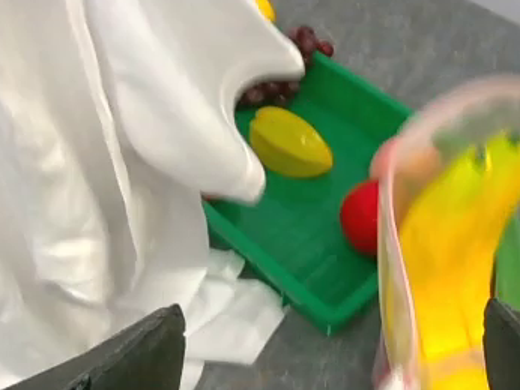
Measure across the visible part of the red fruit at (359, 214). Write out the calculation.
True size ≈ 6.0 cm
Opposite edges: (359, 186), (359, 251)
Size in pixels = 251 − 186 = 65 px
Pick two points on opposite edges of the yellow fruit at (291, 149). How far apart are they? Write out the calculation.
True size ≈ 9.2 cm
Opposite edges: (255, 113), (317, 175)
Size in pixels = √((317 − 255)² + (175 − 113)²) = 88 px
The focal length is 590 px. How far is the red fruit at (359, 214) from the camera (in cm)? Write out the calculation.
Depth = focal length × true size / size in pixels = 590 × 6.0 / 65 = 54.5 cm
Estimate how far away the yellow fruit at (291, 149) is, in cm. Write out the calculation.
Depth = focal length × true size / size in pixels = 590 × 9.2 / 88 = 61.7 cm
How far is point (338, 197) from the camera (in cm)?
62.6
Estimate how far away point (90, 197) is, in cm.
30.1
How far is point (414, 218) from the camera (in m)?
0.259
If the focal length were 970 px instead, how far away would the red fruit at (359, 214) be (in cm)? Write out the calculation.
Depth = focal length × true size / size in pixels = 970 × 6.0 / 65 = 89.5 cm
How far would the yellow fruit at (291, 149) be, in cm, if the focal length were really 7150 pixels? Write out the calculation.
Depth = focal length × true size / size in pixels = 7150 × 9.2 / 88 = 747.5 cm
